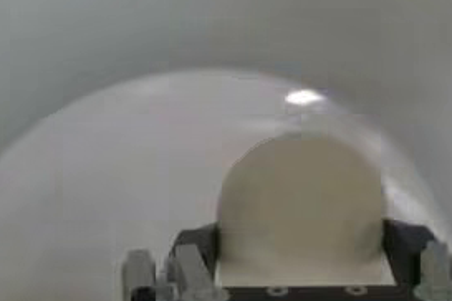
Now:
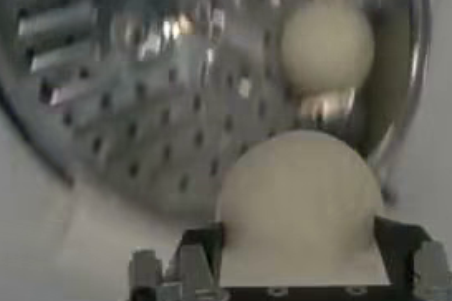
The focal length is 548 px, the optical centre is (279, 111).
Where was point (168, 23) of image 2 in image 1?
out of view
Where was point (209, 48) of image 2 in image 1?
out of view
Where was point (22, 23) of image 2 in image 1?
out of view
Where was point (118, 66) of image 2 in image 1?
out of view
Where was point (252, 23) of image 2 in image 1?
out of view
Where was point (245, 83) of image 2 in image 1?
out of view
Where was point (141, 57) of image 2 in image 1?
out of view
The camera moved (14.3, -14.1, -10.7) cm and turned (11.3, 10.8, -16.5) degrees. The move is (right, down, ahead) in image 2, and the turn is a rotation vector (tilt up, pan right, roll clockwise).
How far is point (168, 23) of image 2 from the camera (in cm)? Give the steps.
In image 1: out of view, so can't triangulate
Estimated depth ≈ 37.6 cm
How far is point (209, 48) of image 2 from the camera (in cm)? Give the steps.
In image 1: out of view, so can't triangulate
Estimated depth ≈ 38.9 cm
